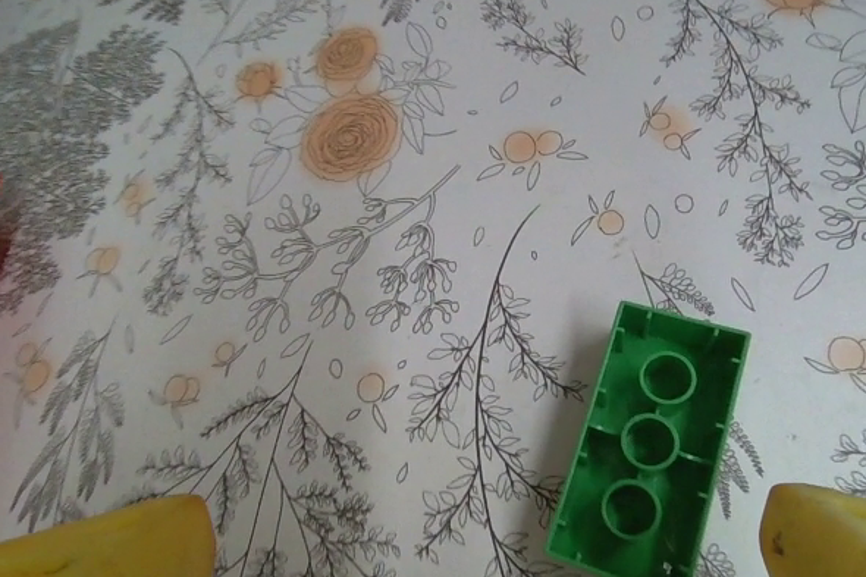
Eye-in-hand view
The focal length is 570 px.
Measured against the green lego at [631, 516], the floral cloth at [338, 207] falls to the left in the image.
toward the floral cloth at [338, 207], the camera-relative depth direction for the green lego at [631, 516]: farther
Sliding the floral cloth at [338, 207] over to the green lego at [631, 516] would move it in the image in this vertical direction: down.
